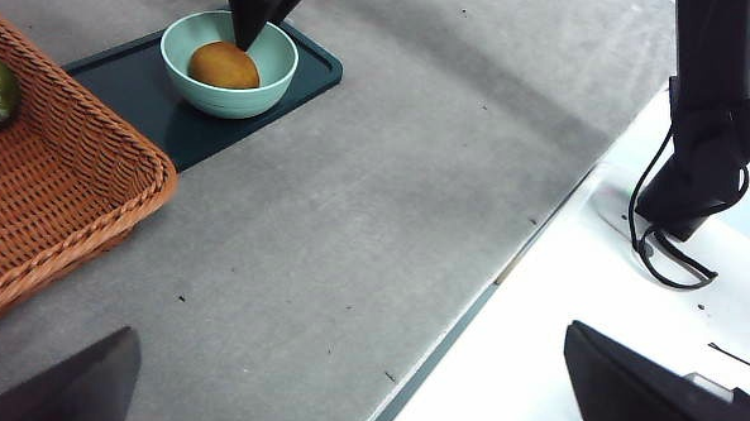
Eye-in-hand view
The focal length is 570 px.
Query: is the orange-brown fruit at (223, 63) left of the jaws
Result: Yes.
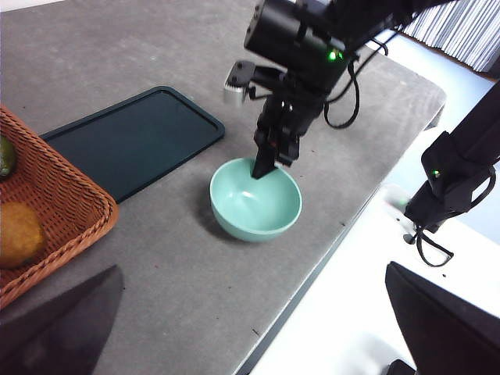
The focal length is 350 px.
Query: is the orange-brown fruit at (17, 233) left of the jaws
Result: Yes.
